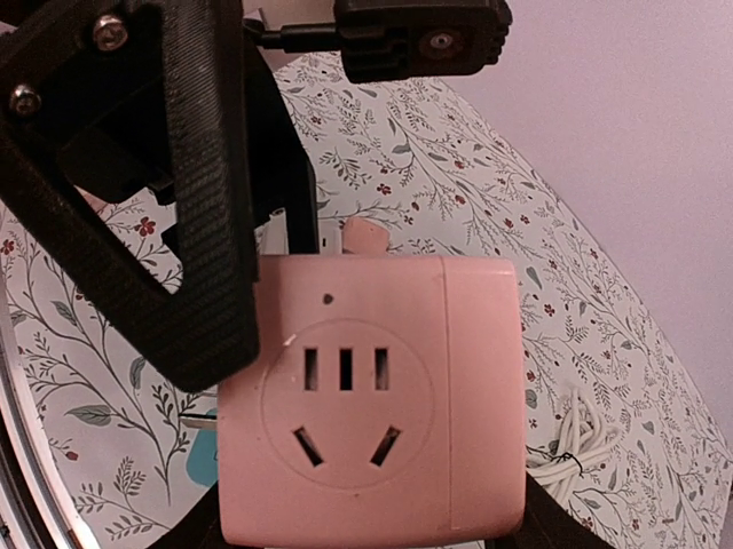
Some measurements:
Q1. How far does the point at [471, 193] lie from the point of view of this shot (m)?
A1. about 0.48 meters

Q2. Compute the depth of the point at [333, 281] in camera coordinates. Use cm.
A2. about 7 centimeters

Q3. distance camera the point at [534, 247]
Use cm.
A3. about 48 centimeters

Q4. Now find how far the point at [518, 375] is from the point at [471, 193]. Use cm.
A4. about 45 centimeters

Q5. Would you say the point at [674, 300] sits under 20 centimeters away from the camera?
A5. nope

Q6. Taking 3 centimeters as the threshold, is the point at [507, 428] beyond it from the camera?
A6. yep

